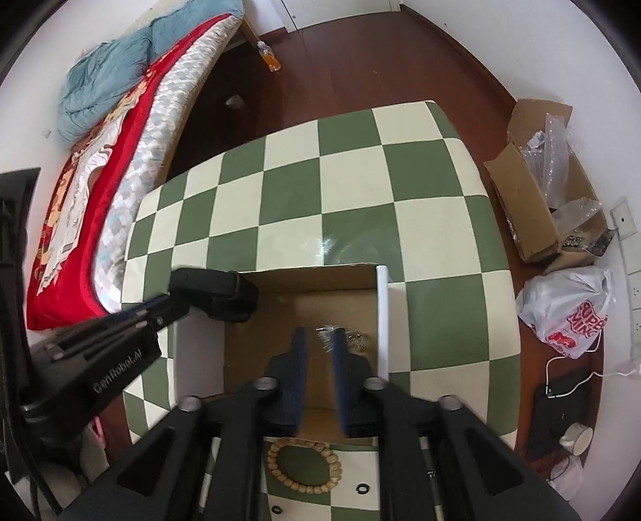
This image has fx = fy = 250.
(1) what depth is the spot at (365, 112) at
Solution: Around 27.1 centimeters.
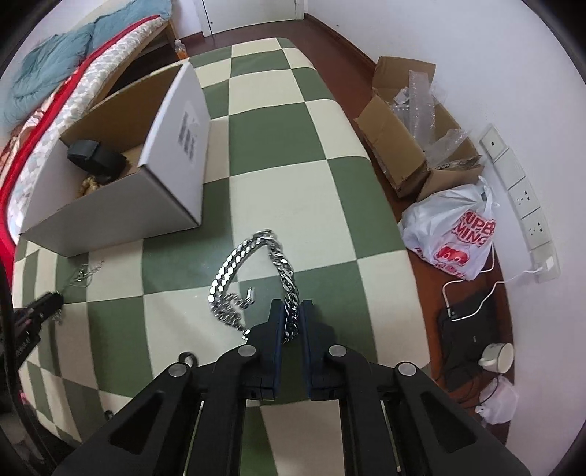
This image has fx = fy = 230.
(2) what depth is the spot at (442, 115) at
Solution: Around 52.0 centimeters.
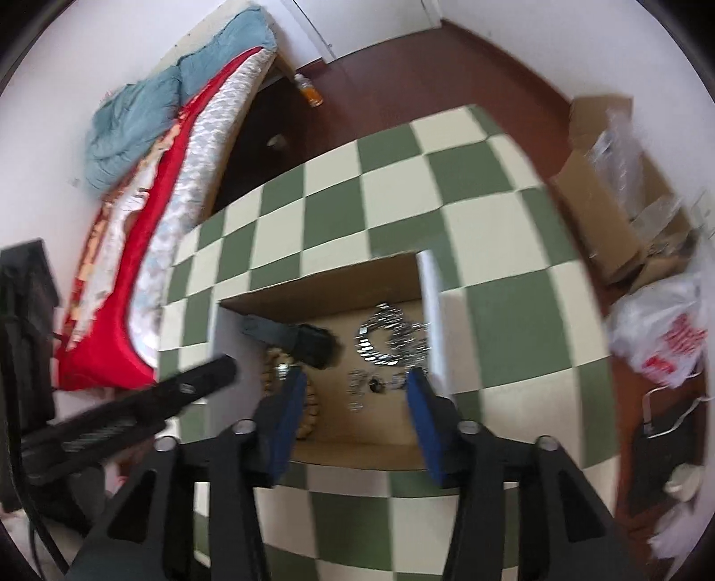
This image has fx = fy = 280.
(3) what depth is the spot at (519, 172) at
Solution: Around 20.9 centimeters.
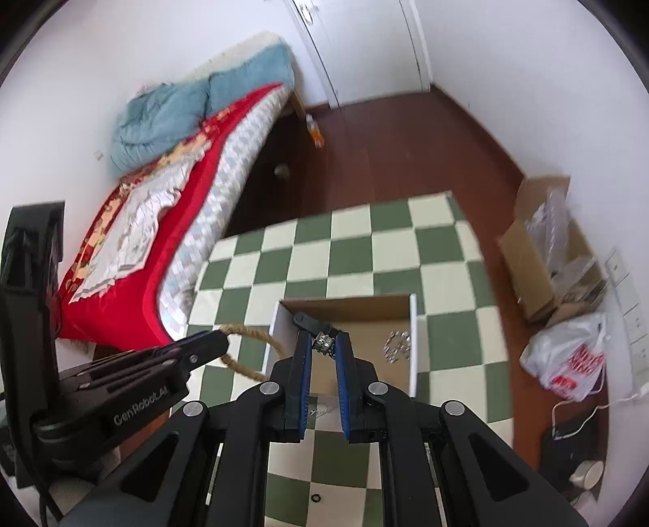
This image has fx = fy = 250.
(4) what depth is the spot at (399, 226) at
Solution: Around 42.1 centimeters.
